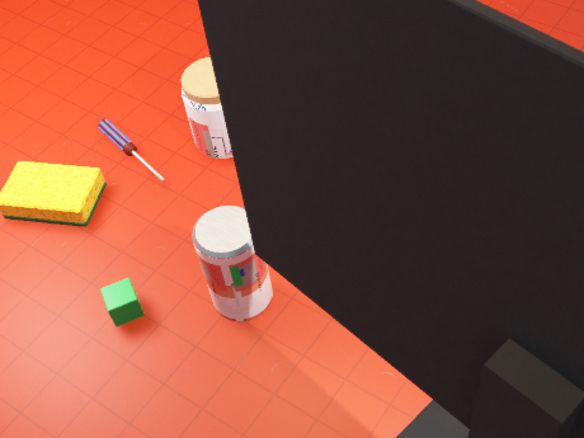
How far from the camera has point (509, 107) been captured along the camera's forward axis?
342 millimetres

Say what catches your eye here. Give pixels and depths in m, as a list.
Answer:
- can [231,264]: 0.730 m
- screwdriver [123,144]: 0.982 m
- sponge [51,193]: 0.920 m
- cube [122,302]: 0.804 m

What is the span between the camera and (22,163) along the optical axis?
0.958 m

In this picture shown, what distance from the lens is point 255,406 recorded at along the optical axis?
748mm

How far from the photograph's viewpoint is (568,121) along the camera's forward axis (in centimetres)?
32.0

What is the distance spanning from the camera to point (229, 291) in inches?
30.10

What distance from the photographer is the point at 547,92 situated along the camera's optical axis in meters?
0.319

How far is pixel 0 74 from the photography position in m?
1.124

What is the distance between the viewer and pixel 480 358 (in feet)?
1.649

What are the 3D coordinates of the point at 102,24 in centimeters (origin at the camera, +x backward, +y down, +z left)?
(-117.9, -29.4, 28.8)

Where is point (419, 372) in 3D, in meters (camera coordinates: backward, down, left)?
(-0.593, 0.122, -0.101)
